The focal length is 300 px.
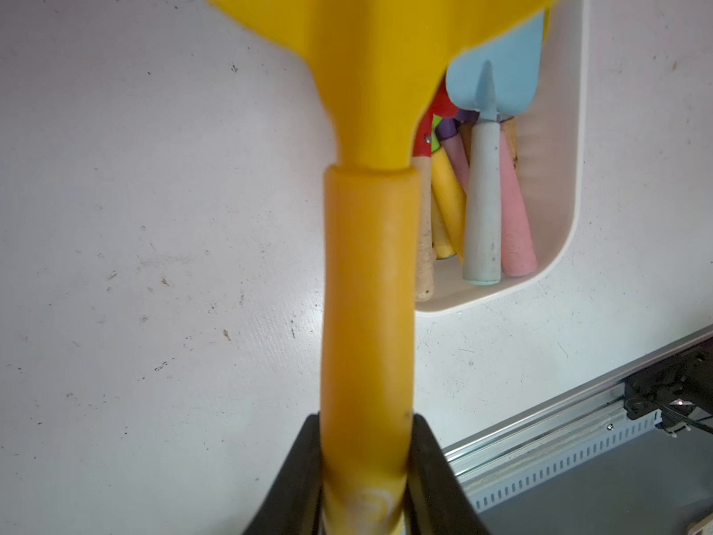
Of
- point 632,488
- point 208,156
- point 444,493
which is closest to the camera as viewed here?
point 444,493

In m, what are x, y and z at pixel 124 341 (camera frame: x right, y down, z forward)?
(-0.189, 0.056, 0.248)

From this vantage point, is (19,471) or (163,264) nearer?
(163,264)

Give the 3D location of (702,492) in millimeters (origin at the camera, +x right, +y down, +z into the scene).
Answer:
(630, 383, 537)

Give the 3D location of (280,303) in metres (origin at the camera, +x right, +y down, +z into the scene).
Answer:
(-0.067, 0.030, 0.265)

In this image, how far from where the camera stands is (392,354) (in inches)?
2.61

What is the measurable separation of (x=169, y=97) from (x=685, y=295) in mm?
585

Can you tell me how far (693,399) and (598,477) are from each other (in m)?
0.17

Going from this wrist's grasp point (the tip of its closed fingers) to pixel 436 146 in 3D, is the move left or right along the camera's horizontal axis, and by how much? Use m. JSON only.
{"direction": "right", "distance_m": 0.055}

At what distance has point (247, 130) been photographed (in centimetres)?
21.8

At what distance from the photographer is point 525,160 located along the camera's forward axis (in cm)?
24.7

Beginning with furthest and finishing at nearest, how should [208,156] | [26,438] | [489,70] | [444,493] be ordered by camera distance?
[26,438], [208,156], [489,70], [444,493]

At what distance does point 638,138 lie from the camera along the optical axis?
287 millimetres

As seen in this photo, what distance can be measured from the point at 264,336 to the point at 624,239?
390mm

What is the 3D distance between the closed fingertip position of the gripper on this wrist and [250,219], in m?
0.19

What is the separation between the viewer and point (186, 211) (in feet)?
0.74

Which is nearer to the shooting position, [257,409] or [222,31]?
[222,31]

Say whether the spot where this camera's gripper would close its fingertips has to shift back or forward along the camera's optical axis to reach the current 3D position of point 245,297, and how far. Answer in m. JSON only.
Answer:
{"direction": "forward", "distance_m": 0.161}

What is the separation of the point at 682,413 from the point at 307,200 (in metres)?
0.61

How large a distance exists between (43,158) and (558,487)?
66.7 cm

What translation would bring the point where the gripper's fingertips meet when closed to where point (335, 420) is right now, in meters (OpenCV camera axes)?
(-0.007, -0.016, -0.025)

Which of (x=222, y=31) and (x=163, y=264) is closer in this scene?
(x=222, y=31)

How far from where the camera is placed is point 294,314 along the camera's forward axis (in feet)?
0.89

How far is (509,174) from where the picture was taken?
0.710 ft

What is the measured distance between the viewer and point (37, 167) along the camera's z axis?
200 millimetres

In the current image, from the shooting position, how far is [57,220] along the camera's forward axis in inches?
8.35

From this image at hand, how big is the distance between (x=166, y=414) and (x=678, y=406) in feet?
2.23
